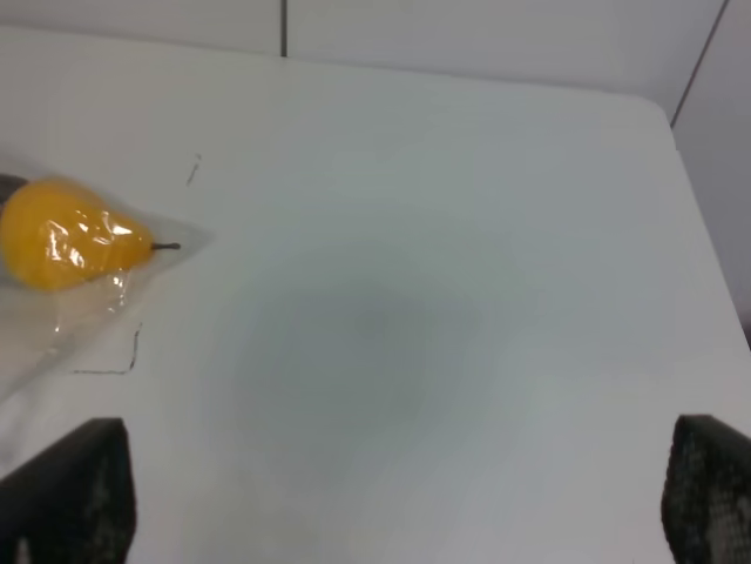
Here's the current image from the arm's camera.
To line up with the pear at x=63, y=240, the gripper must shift left.
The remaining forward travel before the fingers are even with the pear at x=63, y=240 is 14 in.
